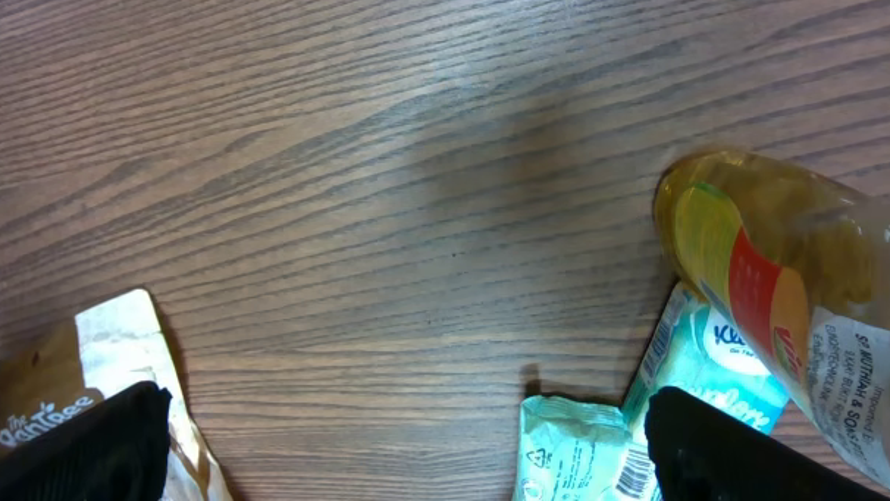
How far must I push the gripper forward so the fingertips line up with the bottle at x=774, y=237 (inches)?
1.4
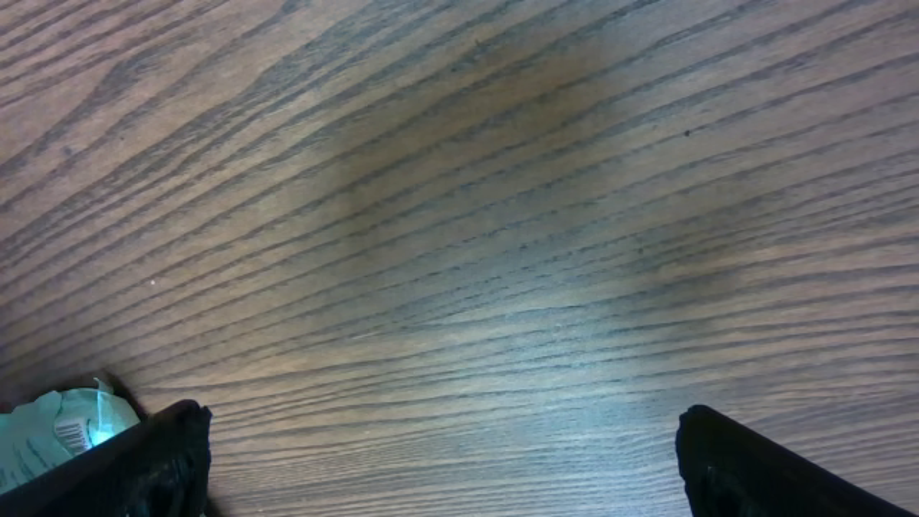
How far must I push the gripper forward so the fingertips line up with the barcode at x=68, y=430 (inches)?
3.2
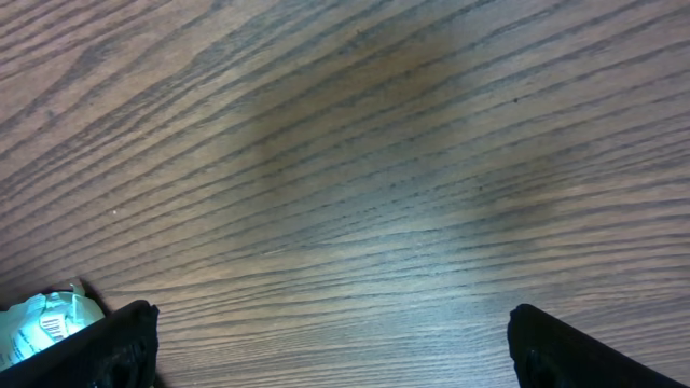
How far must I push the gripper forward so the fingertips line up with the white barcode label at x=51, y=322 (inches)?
3.1
